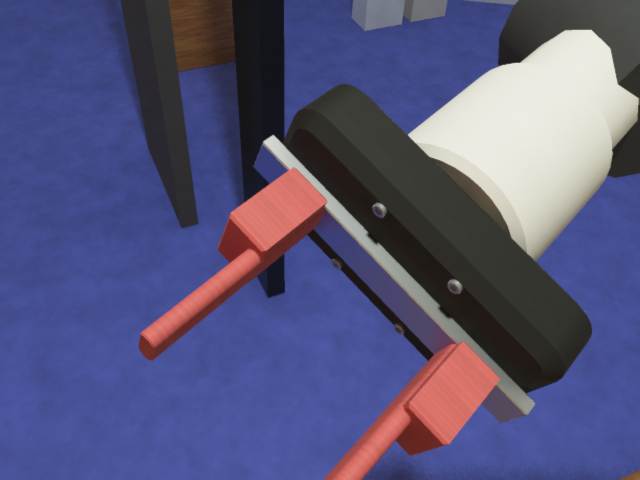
Prompt: Is the spot at pixel (247, 112) located more distant from the camera compared to the spot at pixel (446, 384)? True or false?
Response: True.

Prompt: Is the spot at pixel (95, 381) located more distant from the camera compared to the spot at pixel (47, 139)? True or false?
Response: False.

Prompt: Is the spot at pixel (103, 270) located more distant from the camera compared to the spot at pixel (520, 302)? True or false?
Response: True.

Prompt: Depth to the spot at pixel (548, 259), please.
Response: About 1.48 meters.

Prompt: If I drew a straight line from the spot at pixel (47, 139) to the spot at pixel (548, 259), how long would it be?
Response: About 1.33 meters.

